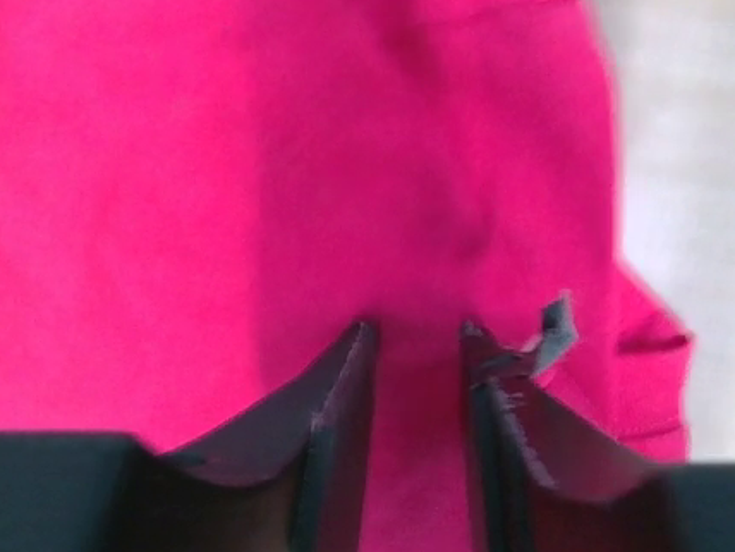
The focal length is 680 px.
Operator: Check whether the red cloth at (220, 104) sits less than 3cm away from the jaw tips. Return a boolean.
Robot: False
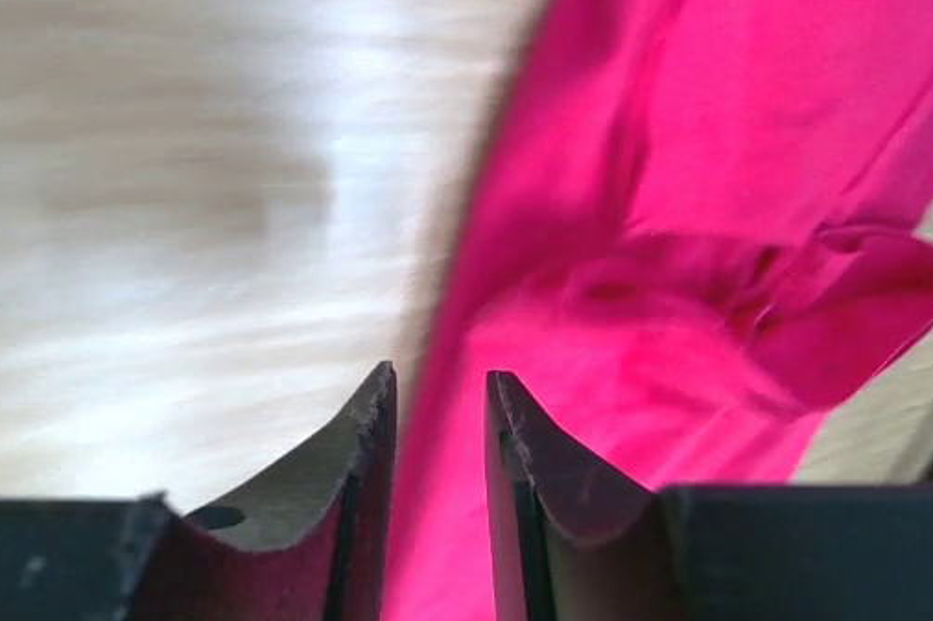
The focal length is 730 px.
Operator: Check whether the red cloth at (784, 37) sits less than 26cm away from the jaw tips. Return a boolean.
Robot: True
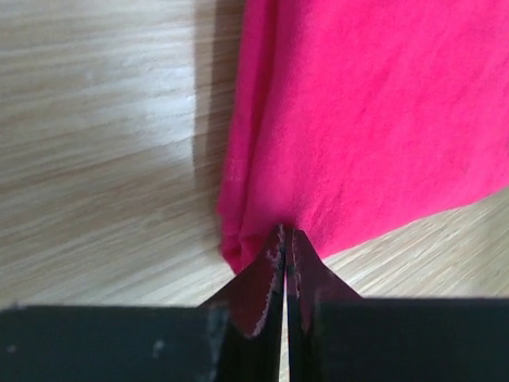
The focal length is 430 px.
Operator: Check whether the red cloth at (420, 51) sits less than 17cm away from the jaw tips. Return a boolean.
Robot: True
